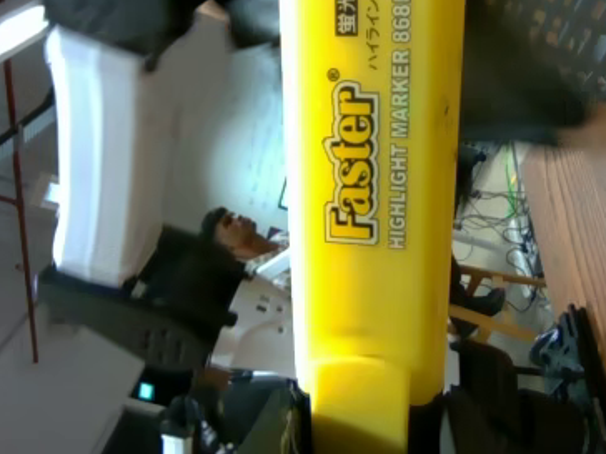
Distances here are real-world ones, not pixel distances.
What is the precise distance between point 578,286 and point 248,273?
14.77 inches

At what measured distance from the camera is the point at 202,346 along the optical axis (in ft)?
1.340

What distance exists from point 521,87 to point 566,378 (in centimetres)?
41.9

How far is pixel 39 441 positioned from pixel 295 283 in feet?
15.513

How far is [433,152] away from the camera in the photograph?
0.073m

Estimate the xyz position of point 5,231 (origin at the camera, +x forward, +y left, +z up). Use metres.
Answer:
(4.155, 2.083, -0.033)

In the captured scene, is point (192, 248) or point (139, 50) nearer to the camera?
point (139, 50)

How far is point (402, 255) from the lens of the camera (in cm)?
7.8

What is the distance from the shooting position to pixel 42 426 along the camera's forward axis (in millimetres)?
4221

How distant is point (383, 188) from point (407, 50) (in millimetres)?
19

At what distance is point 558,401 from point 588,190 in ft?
0.935

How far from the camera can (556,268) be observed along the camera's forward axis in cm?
64.1

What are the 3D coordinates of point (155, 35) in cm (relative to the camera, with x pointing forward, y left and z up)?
(27.4, 7.0, 9.3)

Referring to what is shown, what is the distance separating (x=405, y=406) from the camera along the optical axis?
3.23 inches

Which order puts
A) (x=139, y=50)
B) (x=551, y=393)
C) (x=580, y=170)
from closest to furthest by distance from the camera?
(x=139, y=50) < (x=551, y=393) < (x=580, y=170)

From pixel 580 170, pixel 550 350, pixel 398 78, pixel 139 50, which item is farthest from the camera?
pixel 580 170

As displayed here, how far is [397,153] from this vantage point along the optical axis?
7.4cm

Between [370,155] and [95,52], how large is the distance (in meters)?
0.252

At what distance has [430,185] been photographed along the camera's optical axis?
0.074 m

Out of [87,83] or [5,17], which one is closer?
[87,83]

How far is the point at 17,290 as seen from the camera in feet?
14.530

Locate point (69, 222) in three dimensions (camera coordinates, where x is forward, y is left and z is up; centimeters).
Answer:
(37.4, 14.9, 0.3)
